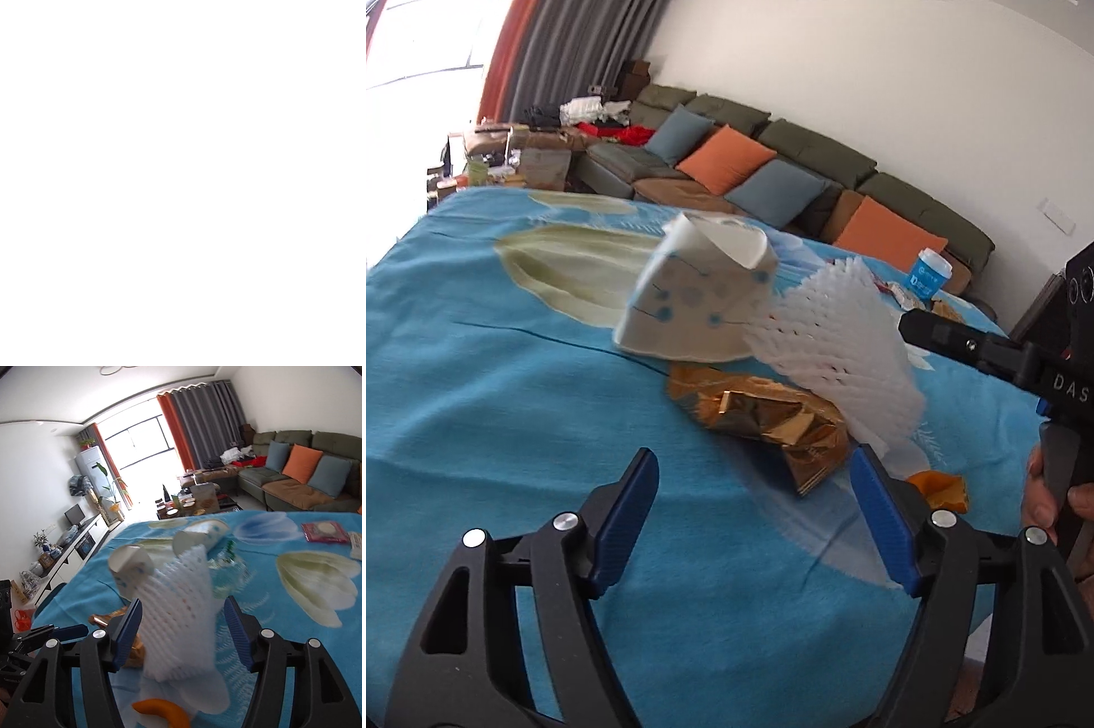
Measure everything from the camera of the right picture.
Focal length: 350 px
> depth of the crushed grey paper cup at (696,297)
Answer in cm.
17.3 cm
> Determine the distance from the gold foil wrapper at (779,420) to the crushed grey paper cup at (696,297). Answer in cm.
7.4 cm
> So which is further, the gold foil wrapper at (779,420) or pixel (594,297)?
Pixel (594,297)
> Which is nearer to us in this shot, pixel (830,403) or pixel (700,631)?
Pixel (700,631)
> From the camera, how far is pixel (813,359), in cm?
18.3 cm
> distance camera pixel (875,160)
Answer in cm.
148.3 cm
